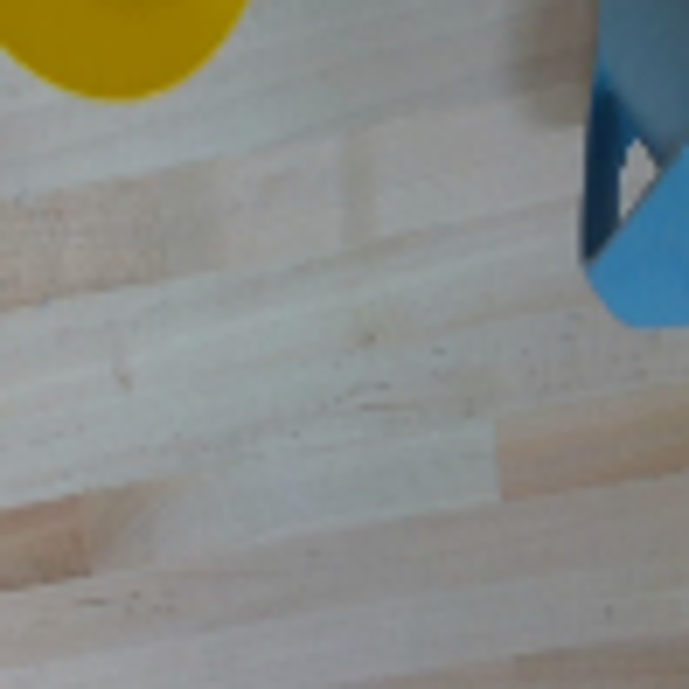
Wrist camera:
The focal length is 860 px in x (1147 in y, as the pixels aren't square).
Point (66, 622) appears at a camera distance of 16.6 in.
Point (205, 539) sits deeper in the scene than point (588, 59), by 3.0 in.
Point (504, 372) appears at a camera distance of 15.0 in.
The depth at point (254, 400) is 15.1 in.
